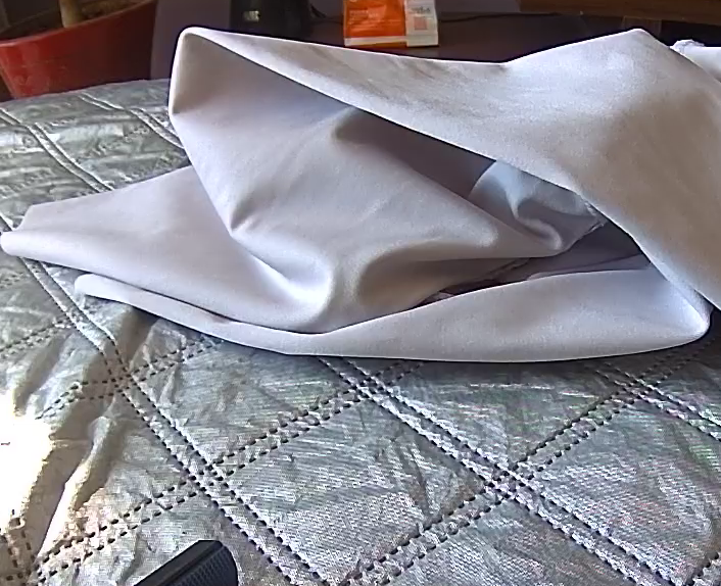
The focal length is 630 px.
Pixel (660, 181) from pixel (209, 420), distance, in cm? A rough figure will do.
13 cm
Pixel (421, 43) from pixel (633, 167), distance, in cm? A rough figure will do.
79 cm
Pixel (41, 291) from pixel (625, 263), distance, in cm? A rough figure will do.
20 cm
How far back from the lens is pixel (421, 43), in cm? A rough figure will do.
89 cm
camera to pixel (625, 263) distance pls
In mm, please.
184 mm
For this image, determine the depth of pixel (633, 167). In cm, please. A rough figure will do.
16 cm
